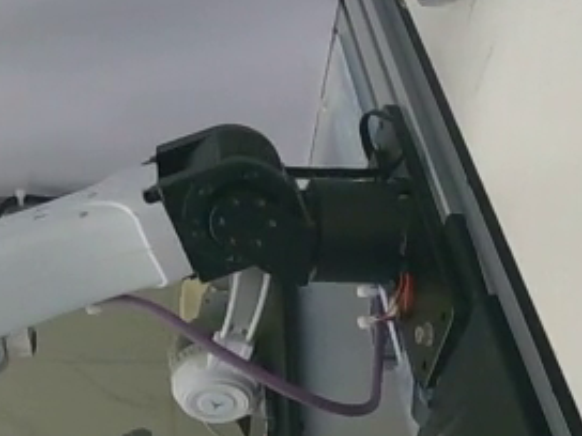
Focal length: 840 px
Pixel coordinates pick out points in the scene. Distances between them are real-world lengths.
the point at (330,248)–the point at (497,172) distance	11.7 centimetres
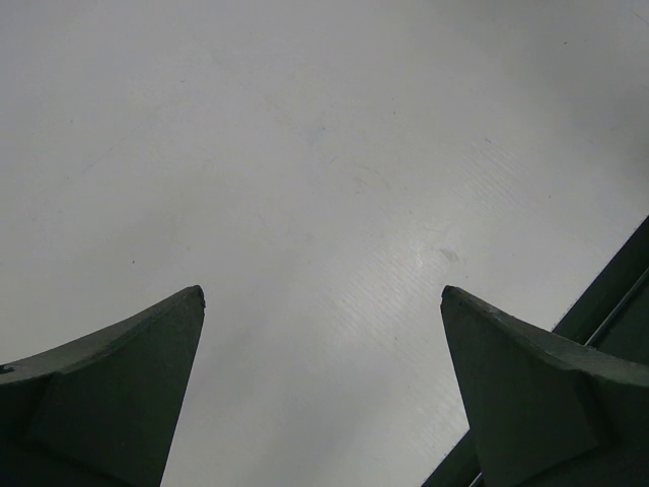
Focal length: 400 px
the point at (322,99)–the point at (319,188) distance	10.1 centimetres
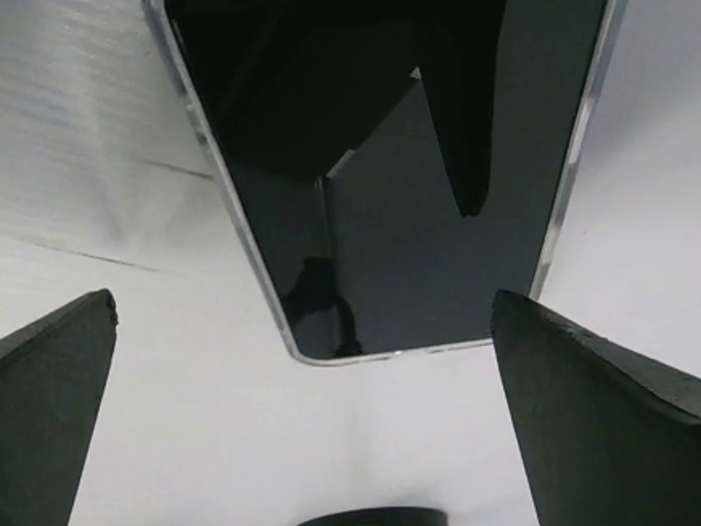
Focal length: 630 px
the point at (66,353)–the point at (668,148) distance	13.7 centimetres
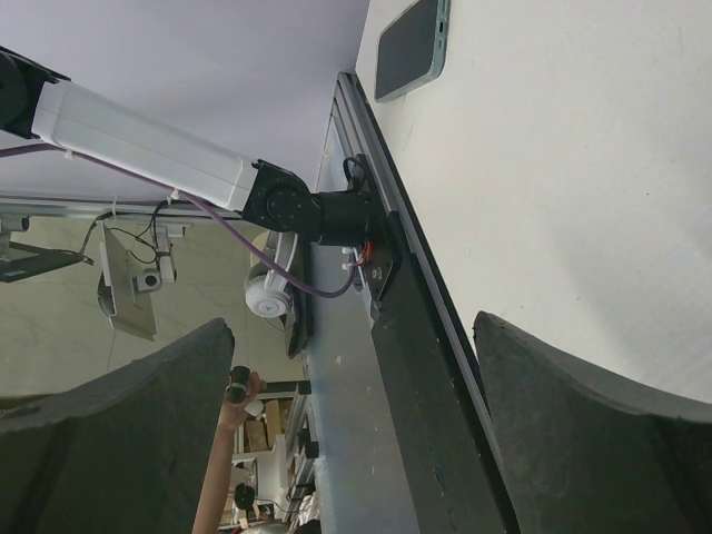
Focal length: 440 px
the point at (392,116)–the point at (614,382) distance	43.2 centimetres
